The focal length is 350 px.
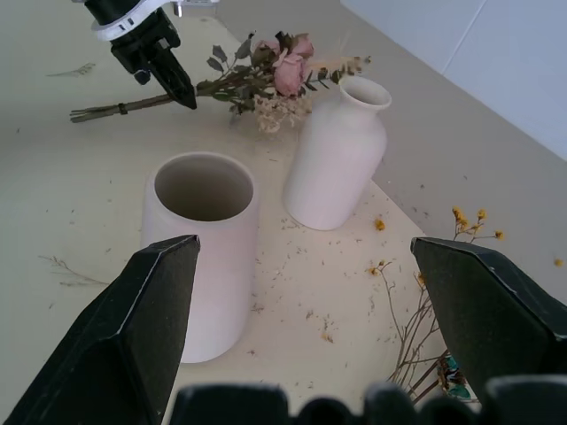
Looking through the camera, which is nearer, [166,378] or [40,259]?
[166,378]

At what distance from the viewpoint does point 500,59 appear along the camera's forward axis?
0.606 metres

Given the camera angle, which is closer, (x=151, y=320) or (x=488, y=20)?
(x=151, y=320)

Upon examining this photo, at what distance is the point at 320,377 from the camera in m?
0.274

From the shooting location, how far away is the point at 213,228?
0.174 metres

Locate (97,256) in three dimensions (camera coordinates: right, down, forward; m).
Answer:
(-0.153, 0.038, 0.293)

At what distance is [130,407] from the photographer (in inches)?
2.45

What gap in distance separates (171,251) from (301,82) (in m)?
0.332

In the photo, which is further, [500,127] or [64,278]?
[500,127]

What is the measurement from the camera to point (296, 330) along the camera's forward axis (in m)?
0.295

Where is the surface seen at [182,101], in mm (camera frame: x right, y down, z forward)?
(-106, -122, 385)

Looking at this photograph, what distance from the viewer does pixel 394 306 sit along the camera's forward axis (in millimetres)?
336

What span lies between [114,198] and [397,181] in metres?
0.348

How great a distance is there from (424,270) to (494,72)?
0.680 meters

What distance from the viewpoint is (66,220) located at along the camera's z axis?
0.309 m

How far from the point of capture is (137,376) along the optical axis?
0.205ft

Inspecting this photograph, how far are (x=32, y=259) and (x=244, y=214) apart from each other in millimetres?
208

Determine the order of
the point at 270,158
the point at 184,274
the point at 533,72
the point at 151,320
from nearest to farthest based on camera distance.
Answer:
the point at 151,320, the point at 184,274, the point at 270,158, the point at 533,72

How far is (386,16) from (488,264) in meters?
0.832

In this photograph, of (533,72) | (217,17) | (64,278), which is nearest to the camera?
(64,278)

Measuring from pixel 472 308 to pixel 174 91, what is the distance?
36.7cm

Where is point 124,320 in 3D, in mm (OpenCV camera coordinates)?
(-27, 19, 60)

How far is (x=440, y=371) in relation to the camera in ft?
0.935
